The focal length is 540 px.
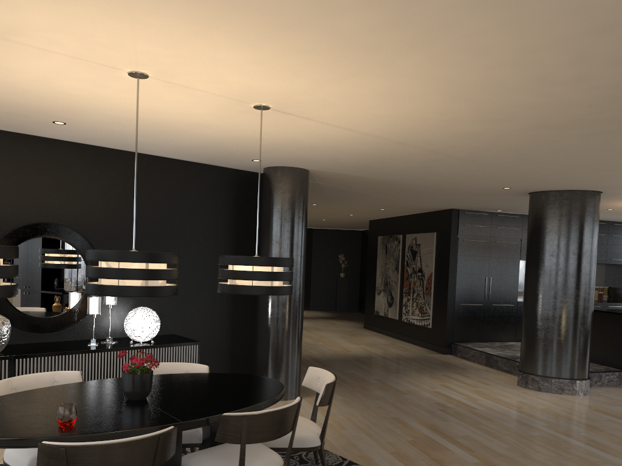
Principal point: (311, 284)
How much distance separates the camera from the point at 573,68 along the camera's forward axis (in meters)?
2.84

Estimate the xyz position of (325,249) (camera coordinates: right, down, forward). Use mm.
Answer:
(473, -1149, 17769)

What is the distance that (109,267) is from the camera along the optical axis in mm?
2998

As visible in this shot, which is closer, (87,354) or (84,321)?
(87,354)

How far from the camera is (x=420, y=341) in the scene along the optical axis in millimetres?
10885

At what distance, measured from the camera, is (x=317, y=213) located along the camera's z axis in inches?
477

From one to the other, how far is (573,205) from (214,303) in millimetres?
4839

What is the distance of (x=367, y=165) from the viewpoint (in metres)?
5.94

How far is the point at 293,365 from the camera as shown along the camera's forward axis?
6.35 metres

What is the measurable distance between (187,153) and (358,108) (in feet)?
8.30

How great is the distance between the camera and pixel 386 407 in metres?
6.21

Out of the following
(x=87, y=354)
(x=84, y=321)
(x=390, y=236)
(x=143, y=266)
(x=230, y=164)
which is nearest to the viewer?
(x=143, y=266)

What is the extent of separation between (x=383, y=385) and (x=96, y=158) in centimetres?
453

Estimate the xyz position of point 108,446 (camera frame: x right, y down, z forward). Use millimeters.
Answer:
(-918, 735, 2430)

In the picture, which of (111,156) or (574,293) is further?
(574,293)

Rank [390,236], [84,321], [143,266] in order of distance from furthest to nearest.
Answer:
[390,236] → [84,321] → [143,266]

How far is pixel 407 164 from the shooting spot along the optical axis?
577 cm

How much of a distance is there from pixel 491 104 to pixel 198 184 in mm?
3625

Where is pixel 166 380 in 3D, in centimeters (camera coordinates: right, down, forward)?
(-103, 68, 383)

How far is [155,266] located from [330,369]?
540 cm

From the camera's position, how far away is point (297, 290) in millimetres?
6322

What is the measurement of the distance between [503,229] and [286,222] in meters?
5.71

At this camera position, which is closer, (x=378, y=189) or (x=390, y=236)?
(x=378, y=189)
